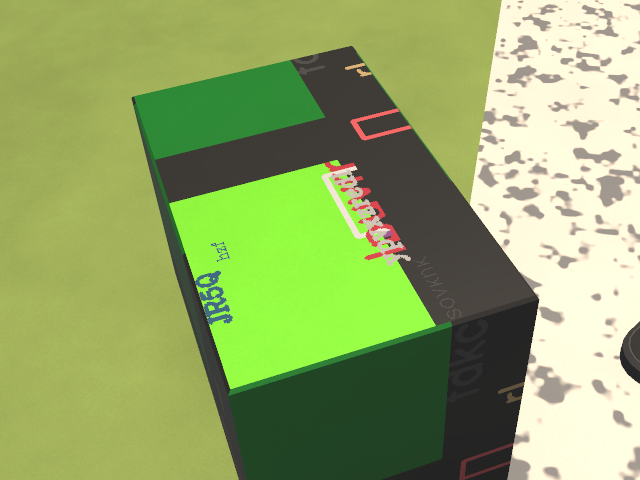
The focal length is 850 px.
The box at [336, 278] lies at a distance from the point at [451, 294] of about 2.6 centimeters.
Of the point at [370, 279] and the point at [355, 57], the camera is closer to the point at [370, 279].
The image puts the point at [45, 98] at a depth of 39.3 centimeters.
